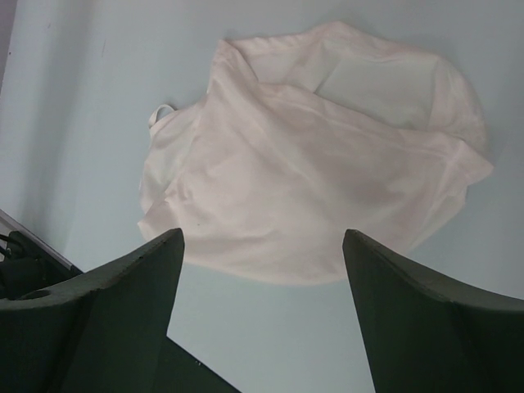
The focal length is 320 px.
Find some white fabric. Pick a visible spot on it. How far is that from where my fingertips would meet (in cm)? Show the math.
Where the fingertips would meet: at (263, 234), depth ≈ 14.9 cm
White fabric: at (332, 128), depth ≈ 29.8 cm
Ahead = object depth − fingertip depth = 29.8 − 14.9 = 14.9 cm
Right of the fingertips ≈ 6.3 cm
Down from the fingertips ≈ -8.2 cm
Total distance = √(ahead² + right² + down²) = √(14.9² + 6.3² + (-8.2)²) = 18.1 cm
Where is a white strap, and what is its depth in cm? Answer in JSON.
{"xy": [153, 119], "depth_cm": 39.5}
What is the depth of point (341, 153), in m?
0.294
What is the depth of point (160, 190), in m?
0.380
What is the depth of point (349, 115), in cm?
29.1
